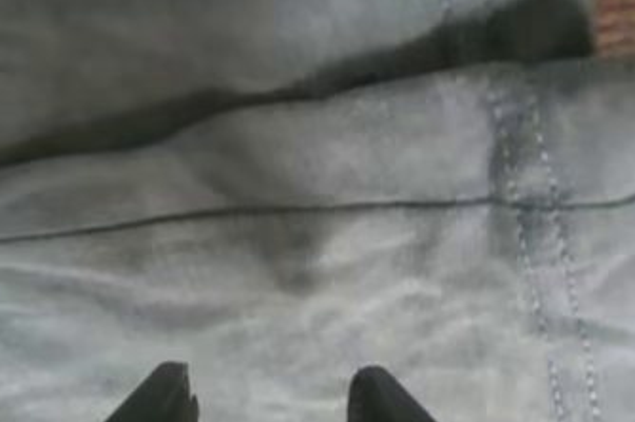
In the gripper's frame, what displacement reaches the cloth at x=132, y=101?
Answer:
Left: 0.024 m, up: 0.037 m and forward: 0.032 m
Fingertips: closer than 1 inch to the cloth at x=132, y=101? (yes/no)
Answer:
No
